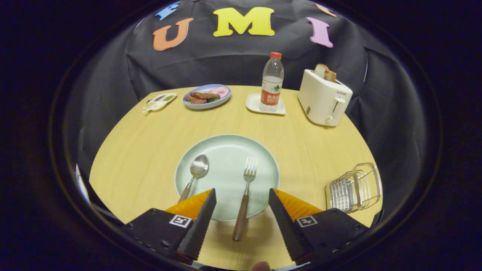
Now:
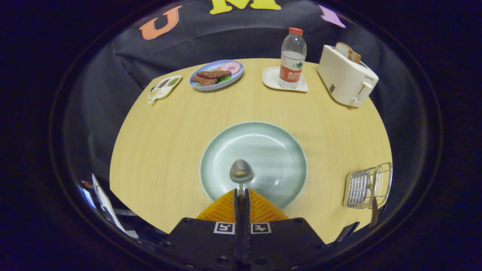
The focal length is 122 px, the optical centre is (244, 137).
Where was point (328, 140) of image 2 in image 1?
[303, 154]
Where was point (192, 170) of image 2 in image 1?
[168, 174]
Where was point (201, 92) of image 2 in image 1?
[191, 110]
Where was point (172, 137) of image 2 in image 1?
[157, 144]
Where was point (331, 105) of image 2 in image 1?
[308, 127]
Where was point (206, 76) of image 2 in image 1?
[197, 96]
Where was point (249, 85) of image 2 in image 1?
[233, 108]
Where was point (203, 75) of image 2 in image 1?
[195, 95]
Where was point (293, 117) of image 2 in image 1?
[268, 135]
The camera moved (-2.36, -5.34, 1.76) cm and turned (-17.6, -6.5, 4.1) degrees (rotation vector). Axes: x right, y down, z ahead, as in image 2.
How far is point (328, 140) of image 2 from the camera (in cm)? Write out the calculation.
Same point in image 1: (303, 154)
Lens distortion: too large to triangulate
Depth ≈ 24.2 cm
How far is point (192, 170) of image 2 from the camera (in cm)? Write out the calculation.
Same point in image 1: (168, 174)
Lens distortion: too large to triangulate
Depth ≈ 25.1 cm
